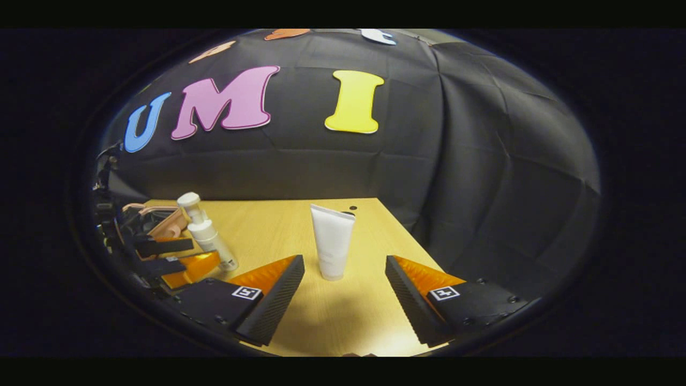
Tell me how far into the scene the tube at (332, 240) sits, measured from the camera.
Roughly 7.9 inches.
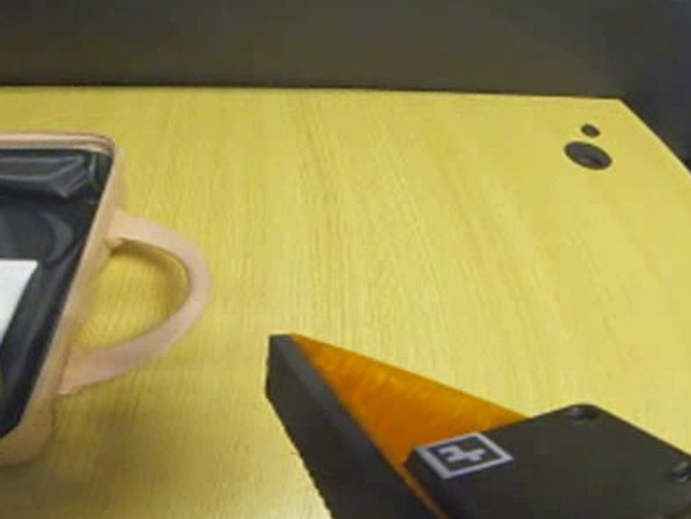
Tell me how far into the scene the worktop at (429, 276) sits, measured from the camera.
Roughly 16.7 inches.
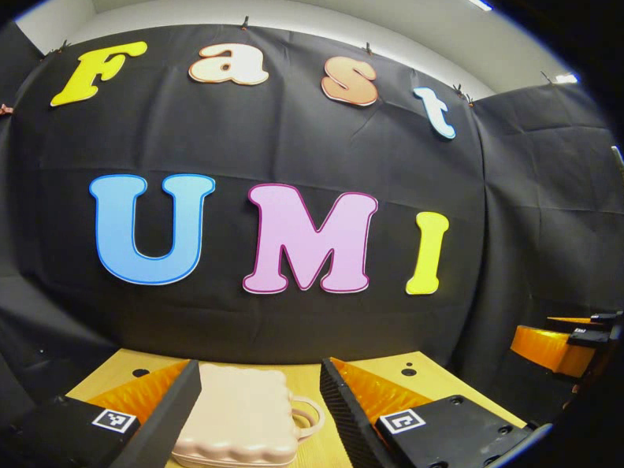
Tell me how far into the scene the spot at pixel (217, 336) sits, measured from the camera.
Roughly 25.6 inches.
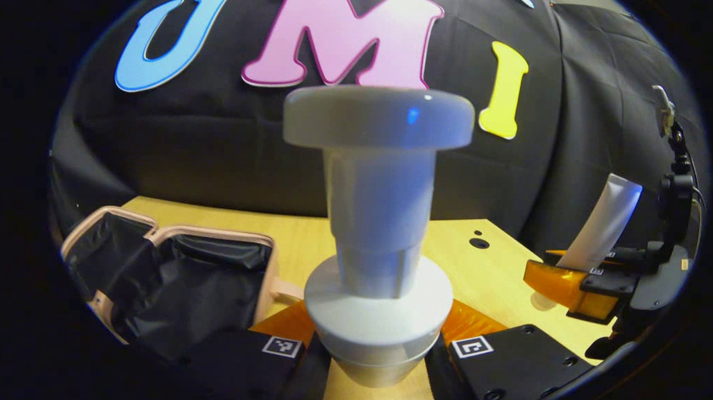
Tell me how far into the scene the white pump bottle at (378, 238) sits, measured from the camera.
Roughly 2.2 inches.
